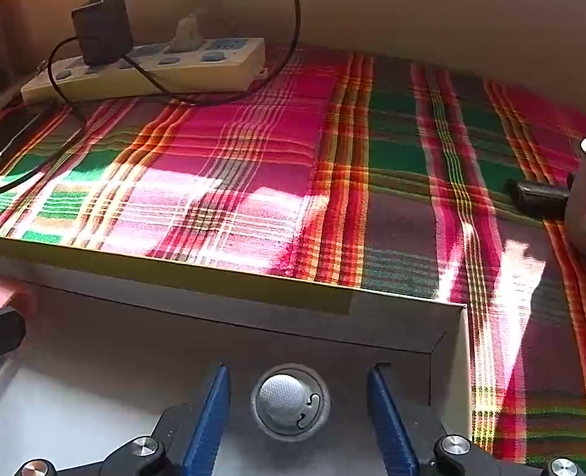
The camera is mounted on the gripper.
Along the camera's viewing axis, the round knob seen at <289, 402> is 9.9cm out.
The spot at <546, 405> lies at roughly 11.9cm from the camera.
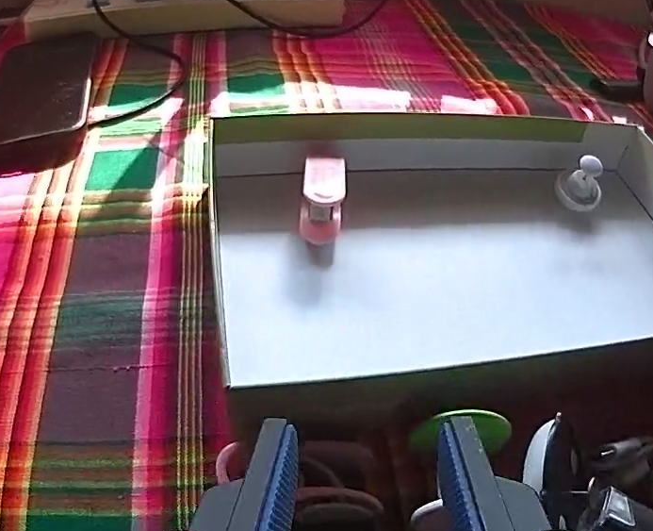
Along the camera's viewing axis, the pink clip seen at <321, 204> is 23.5cm out.
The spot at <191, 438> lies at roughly 18.6cm from the camera.
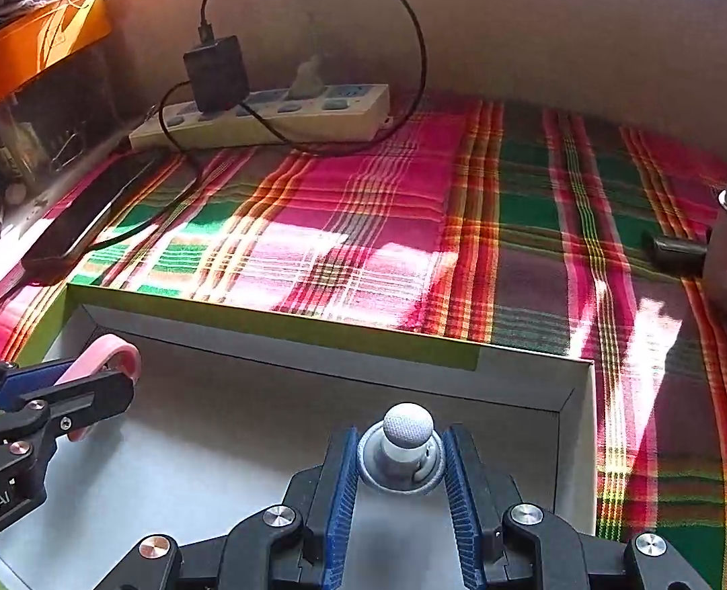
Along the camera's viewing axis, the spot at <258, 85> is 42.0cm out.
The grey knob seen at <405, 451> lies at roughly 10.2cm from the camera.
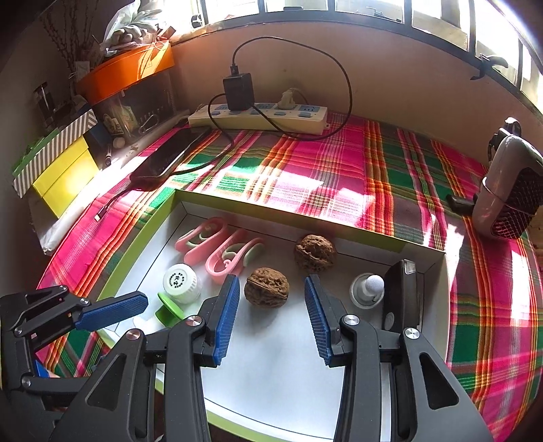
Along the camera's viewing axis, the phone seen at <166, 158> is 26.9cm out.
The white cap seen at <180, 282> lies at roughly 13.9cm from the camera.
